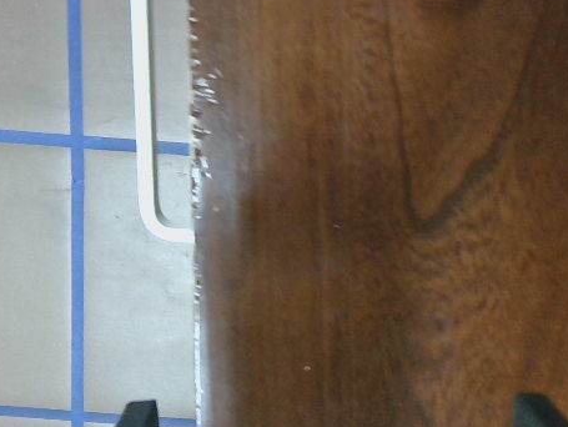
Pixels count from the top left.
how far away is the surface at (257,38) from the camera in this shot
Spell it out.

Twenty-two centimetres.

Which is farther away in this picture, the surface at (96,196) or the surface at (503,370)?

The surface at (96,196).

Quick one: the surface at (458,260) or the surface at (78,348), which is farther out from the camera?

The surface at (78,348).

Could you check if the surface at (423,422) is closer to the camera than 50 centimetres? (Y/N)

Y.

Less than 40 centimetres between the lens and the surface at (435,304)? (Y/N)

Y.

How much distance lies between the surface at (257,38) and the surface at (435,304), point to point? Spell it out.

Thirteen centimetres.

